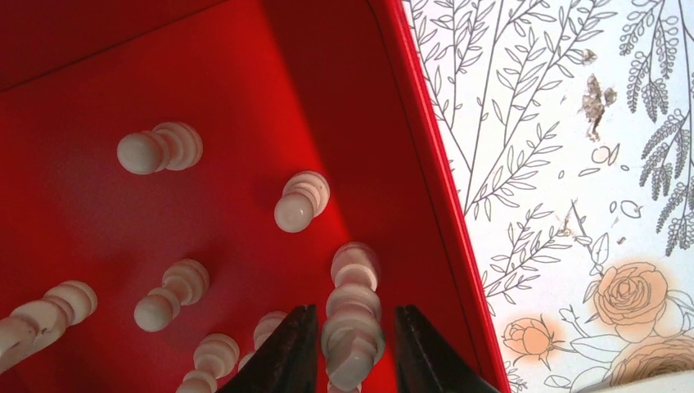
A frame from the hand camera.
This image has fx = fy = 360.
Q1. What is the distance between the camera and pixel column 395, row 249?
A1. 127 millimetres

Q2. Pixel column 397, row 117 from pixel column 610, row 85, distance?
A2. 70 millimetres

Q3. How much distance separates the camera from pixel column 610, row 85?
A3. 113 millimetres

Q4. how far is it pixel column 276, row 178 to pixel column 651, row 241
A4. 136 millimetres

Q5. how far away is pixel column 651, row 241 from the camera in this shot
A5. 126 millimetres

